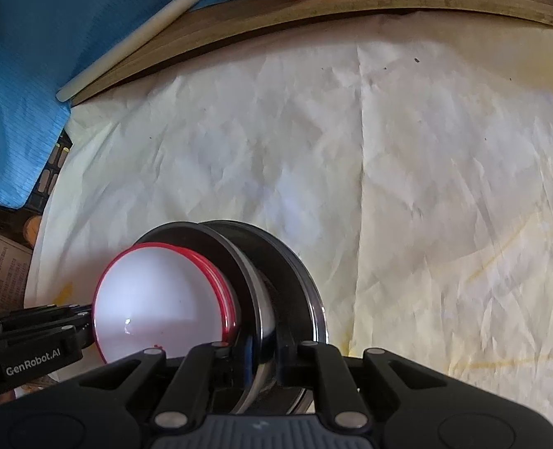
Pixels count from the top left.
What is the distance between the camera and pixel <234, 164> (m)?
0.260 m.
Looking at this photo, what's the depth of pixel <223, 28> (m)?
0.233 m.
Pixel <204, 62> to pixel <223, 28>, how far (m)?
0.072 m.
